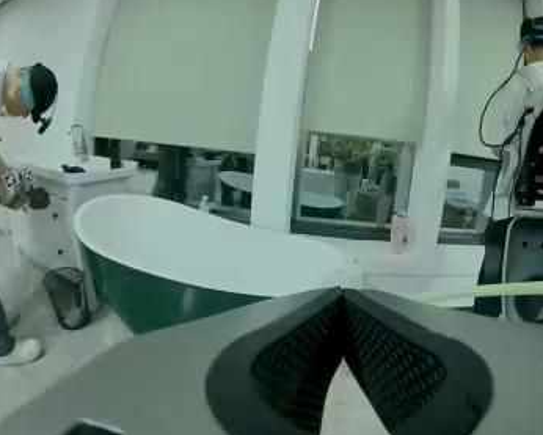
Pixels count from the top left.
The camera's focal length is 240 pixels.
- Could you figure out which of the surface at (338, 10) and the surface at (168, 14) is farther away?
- The surface at (168, 14) is further.
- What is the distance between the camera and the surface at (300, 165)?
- 164 cm.
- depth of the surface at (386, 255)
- Somewhere near 133 cm.
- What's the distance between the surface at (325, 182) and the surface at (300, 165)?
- 22 cm or so.
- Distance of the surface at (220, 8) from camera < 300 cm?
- yes
